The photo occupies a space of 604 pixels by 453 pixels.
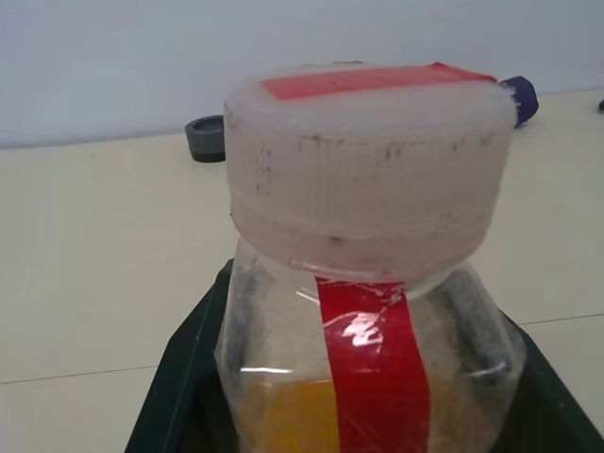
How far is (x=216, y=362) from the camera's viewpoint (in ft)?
0.210

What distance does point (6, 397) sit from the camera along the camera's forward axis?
0.193 metres

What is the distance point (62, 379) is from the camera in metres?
0.199

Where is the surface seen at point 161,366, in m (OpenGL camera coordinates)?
(-0.025, -0.024, -0.065)

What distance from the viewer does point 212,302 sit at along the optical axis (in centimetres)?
7.3

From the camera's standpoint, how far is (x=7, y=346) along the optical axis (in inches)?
8.73

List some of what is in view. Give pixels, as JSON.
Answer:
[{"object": "red-and-white cap", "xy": [368, 150]}]

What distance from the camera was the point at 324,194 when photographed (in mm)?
84

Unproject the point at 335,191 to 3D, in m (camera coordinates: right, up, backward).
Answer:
(0.007, 0.008, -0.084)

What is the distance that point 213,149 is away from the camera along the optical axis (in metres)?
0.408

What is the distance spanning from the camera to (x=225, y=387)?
6.4 cm
